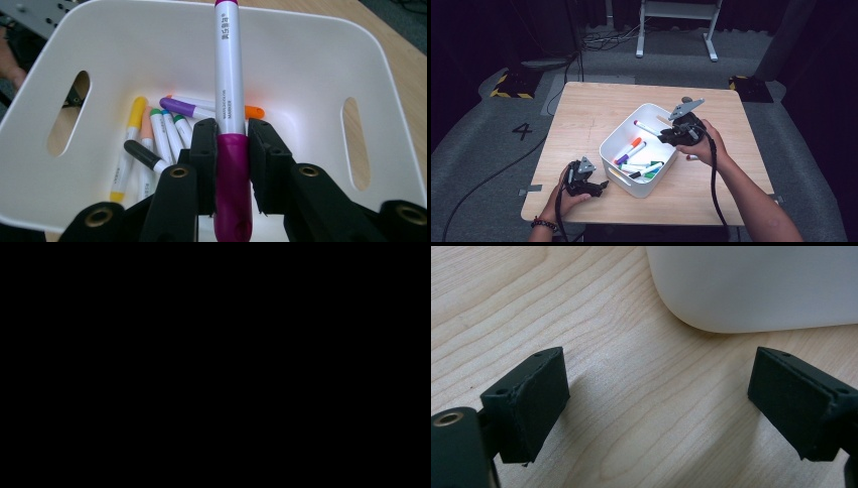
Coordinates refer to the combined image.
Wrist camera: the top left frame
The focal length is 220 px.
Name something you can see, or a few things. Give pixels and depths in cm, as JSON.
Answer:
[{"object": "white marker", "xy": [229, 86], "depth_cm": 11.8}, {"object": "white bin", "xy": [311, 55], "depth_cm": 21.3}]

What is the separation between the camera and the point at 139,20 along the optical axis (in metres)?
0.204

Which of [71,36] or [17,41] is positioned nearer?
[71,36]

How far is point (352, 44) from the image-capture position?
184 millimetres

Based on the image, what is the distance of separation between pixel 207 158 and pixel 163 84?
0.239 m

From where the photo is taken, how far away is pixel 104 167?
247 millimetres

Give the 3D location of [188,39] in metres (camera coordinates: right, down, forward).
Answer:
(-0.024, -0.083, 0.222)

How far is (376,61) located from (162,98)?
0.759 feet

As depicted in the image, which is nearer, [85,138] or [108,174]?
[85,138]

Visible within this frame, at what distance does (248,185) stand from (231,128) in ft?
0.092

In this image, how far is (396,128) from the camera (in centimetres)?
14.6

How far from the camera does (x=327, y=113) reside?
236 mm

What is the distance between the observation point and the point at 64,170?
189mm

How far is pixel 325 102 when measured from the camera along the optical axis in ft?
0.776

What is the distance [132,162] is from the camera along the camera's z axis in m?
0.264

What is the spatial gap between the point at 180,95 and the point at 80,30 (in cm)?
14.1

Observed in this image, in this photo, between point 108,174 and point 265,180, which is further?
point 108,174

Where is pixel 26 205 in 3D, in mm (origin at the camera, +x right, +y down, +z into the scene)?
(-124, 56, 145)
